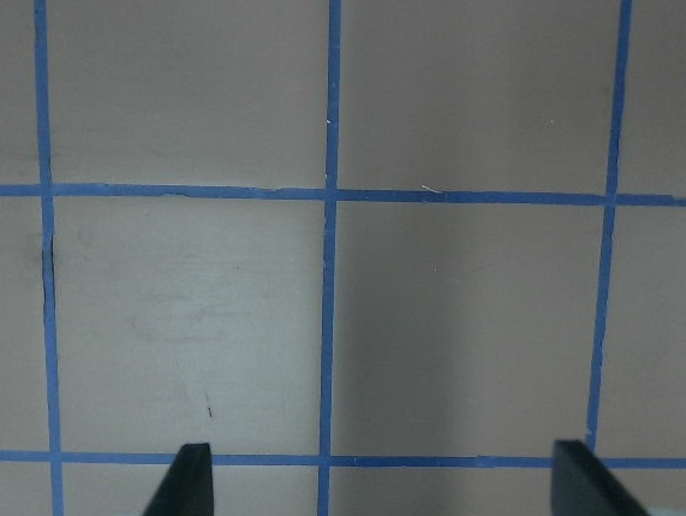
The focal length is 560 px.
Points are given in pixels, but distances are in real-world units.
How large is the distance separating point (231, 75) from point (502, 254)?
276 millimetres

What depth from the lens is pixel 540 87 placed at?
1.530ft

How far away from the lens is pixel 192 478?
0.419ft

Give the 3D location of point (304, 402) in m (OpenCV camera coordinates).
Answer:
(-0.034, 0.128, 0.494)

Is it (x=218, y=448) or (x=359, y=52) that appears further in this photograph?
(x=218, y=448)

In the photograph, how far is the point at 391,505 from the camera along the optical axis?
20.04 inches

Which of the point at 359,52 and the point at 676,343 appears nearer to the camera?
the point at 359,52

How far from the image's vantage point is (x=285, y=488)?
0.504m

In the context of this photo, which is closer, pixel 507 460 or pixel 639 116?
pixel 639 116

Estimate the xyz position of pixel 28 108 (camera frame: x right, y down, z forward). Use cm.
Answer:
(-26.2, -12.4, 45.7)

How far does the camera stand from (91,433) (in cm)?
49.3

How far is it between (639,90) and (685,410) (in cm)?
28.8

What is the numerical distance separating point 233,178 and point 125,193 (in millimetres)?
92

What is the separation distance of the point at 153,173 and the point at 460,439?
0.356 meters

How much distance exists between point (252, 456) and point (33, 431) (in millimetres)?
196

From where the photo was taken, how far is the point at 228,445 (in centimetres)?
49.8

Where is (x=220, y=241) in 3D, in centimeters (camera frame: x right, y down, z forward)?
(-10.5, -1.4, 47.5)

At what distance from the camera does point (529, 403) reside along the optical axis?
0.501m

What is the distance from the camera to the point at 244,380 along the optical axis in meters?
0.491

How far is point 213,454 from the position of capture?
0.498 m

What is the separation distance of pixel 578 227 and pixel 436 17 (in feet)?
0.706
